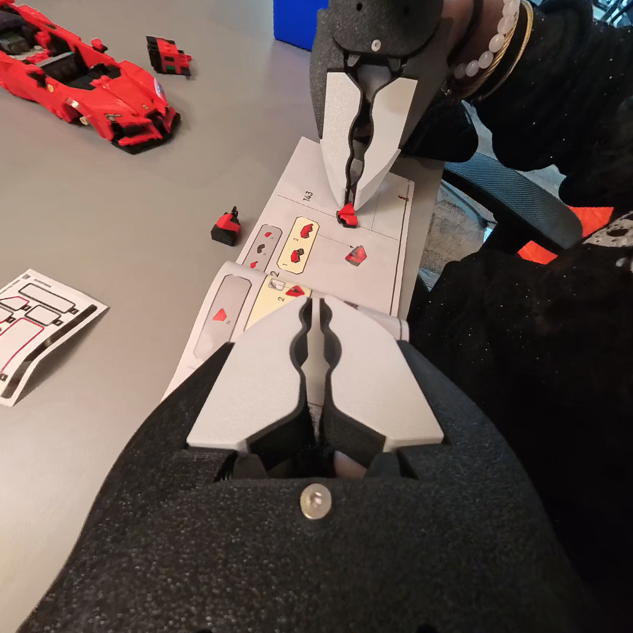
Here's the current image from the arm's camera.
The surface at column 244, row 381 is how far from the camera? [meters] about 0.080 m
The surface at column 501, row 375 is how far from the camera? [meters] about 0.205 m
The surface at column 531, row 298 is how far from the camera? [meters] about 0.223 m
